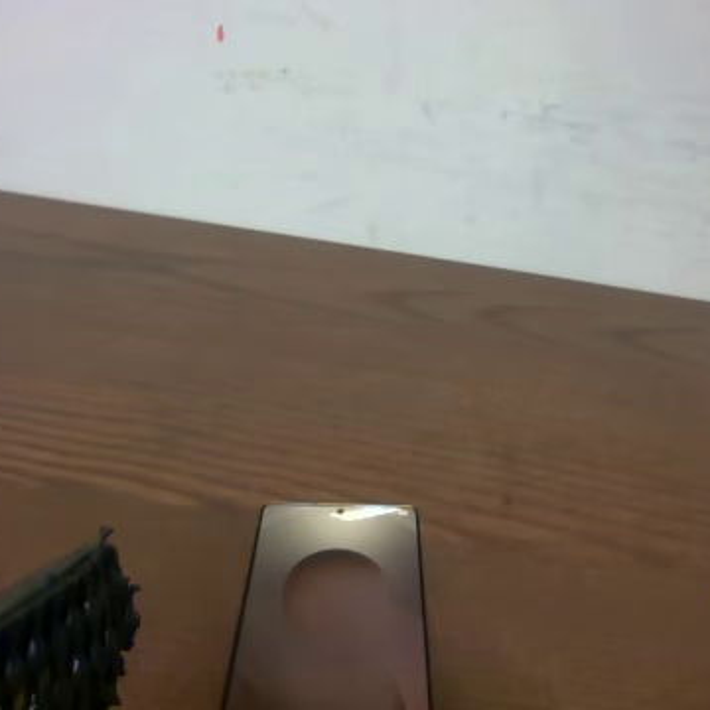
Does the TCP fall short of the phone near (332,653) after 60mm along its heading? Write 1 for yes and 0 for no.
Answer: 1
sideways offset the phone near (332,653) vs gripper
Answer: 4.6cm to the left
